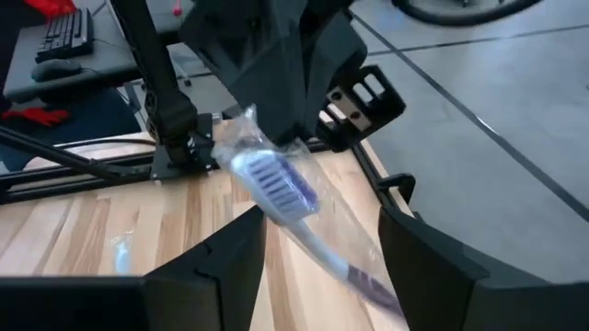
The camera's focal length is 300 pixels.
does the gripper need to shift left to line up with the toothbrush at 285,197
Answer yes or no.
yes
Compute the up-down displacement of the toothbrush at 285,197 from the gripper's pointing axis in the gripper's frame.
15 mm up
